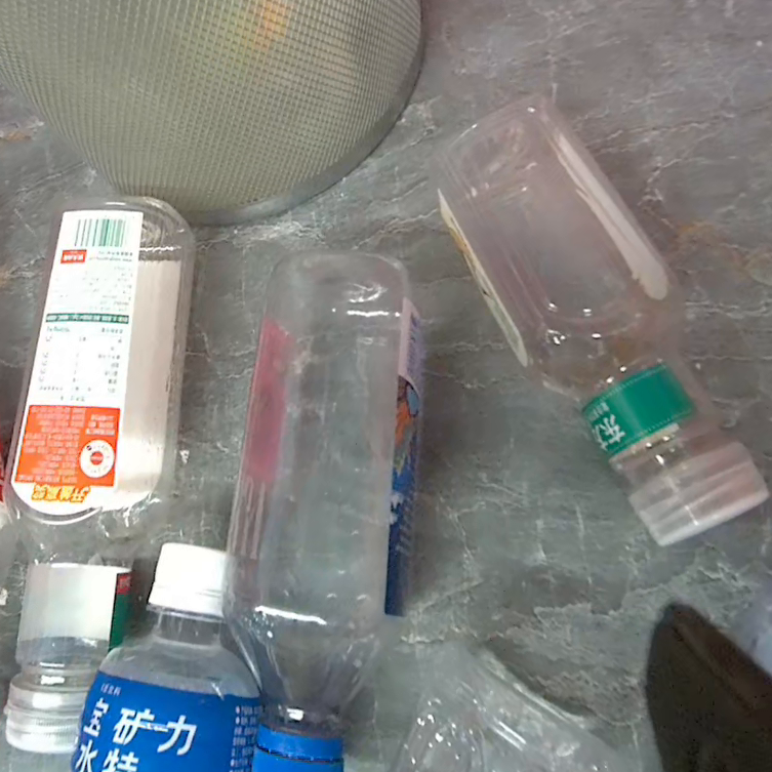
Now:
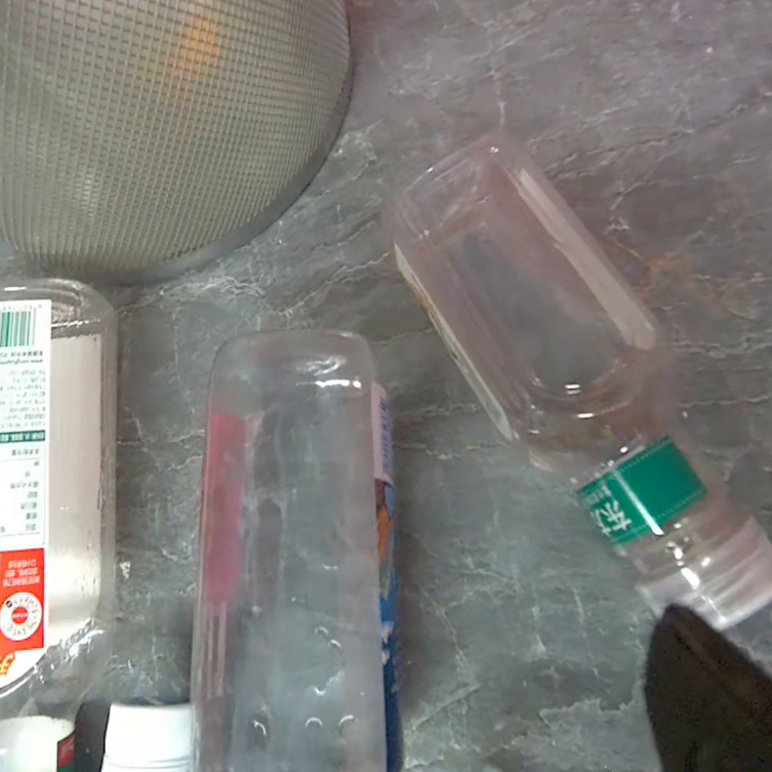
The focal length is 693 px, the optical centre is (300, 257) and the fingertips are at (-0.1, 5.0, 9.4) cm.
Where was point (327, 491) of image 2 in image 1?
[361, 406]
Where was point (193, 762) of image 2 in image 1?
[227, 601]
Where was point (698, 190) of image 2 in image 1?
[733, 168]
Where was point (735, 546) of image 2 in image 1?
[717, 459]
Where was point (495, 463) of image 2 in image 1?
[515, 395]
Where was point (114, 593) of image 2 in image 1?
[173, 473]
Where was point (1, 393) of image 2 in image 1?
[96, 282]
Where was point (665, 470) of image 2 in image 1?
[659, 390]
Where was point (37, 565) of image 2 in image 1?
[113, 422]
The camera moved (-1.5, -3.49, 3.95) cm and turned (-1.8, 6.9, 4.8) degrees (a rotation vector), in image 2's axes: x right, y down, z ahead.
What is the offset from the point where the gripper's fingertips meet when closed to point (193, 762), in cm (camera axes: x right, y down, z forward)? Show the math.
In image 1: (227, 601)
Lens distortion: small
With the camera's turn undone = (227, 601) rotated by (1.8, -6.9, -4.8) degrees = (172, 588)
Shift in y = 588 − 762 = -174 px
Pixels from centre = 588 − 257 = 331 px
Depth = (focal length × move down − pixels from centre × move ahead) ÷ shift = (693 × (-3.49) − 331 × 3.95) ÷ (-174) = (-2418.57 − 1307.45) ÷ (-174) = -3726.02 ÷ (-174) = 21.4 cm
Right of the camera ≈ -3.3 cm
Down from the camera ≈ 14.6 cm
From the fingertips = (right, down, depth) − fingertips = (-3.3, 14.6, 21.4) − (-0.1, 5.0, 9.4) = (-3.2, 9.6, 12.0) cm
Is that point where the fingertips would close? no
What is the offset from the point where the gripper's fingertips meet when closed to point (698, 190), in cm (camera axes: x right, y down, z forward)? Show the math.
In image 1: (733, 168)
Lens distortion: small
With the camera's turn undone = (733, 168) rotated by (1.8, -6.9, -4.8) degrees = (617, 122)
Shift in x = 617 − 698 = -81 px
Pixels from centre = 617 − 300 = 317 px
Depth = (focal length × move right − pixels from centre × move ahead) ÷ shift = (693 × (-1.5) − 317 × 3.95) ÷ (-81) = (-1039.5 − 1252.15) ÷ (-81) = -2291.65 ÷ (-81) = 28.3 cm
Right of the camera = (x − centre x) × depth ÷ focal length = (698 − 300) × 28.3 ÷ 693 = 16.3 cm
Down from the camera = (y − centre y) × depth ÷ focal length = (190 − 257) × 28.3 ÷ 693 = -2.7 cm
From the fingertips = (right, down, depth) − fingertips = (16.3, -2.7, 28.3) − (-0.1, 5.0, 9.4) = (16.4, -7.7, 18.9) cm
Is that point where the fingertips would close? no
